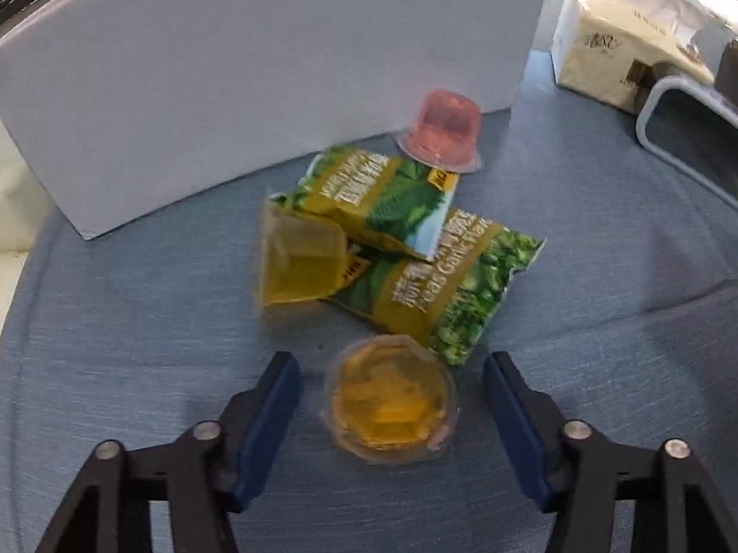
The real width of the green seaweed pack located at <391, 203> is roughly six centimetres.
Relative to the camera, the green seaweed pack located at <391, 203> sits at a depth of fourteen centimetres.
